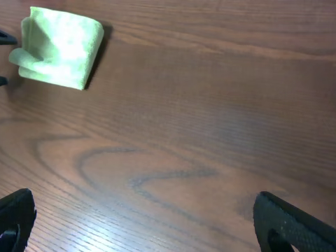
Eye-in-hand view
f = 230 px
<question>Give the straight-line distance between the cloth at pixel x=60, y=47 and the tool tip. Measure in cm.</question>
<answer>About 36.8 cm straight-line.</answer>
